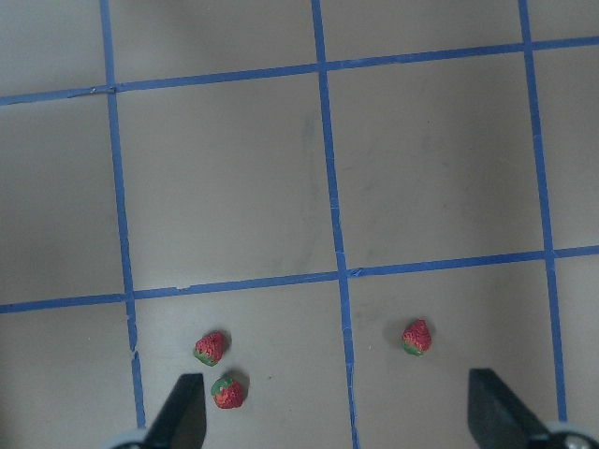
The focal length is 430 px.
real distance the surface at (299, 349) to the surface at (246, 15):
38.5 centimeters
depth reading for the surface at (69, 100):
49.4 centimeters
lens-to-surface at (227, 187) distance:
49.3 centimeters
distance between the surface at (227, 187) and the surface at (196, 157):
5.0 centimeters
